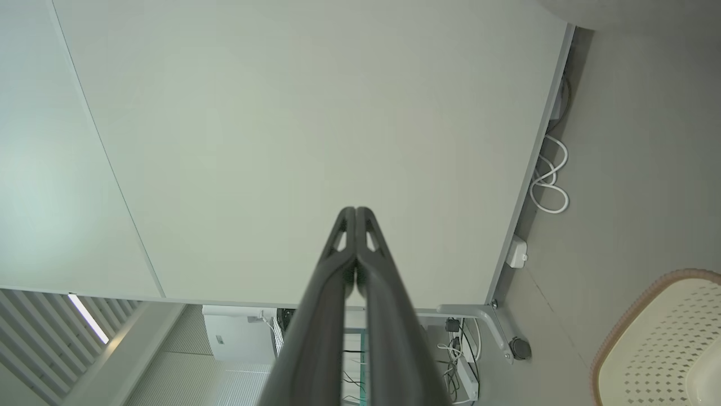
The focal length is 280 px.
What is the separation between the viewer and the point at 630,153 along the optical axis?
51.7cm

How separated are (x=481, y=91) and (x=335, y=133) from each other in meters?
0.362

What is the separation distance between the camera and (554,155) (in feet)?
2.415

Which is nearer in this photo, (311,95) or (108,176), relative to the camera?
(311,95)

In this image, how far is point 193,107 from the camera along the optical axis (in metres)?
0.665

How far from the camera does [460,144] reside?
70.6cm

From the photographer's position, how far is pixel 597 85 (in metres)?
0.593

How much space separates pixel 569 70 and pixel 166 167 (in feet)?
3.588

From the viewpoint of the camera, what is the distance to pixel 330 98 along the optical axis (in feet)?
2.151

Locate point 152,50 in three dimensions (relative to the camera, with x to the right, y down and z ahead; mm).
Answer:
(-468, -341, 602)

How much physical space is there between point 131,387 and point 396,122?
349.8cm

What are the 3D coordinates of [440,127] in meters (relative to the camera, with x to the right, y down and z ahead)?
(0.203, -0.182, 0.686)

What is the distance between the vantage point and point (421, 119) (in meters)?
0.677

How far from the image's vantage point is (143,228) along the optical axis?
0.844 m

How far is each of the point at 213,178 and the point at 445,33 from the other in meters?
0.684

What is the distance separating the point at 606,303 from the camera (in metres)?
0.563

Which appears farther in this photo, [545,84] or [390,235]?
[390,235]

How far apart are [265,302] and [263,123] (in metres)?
0.643

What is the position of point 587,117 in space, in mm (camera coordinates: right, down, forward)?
(533, -196, 625)

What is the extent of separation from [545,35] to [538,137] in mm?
233
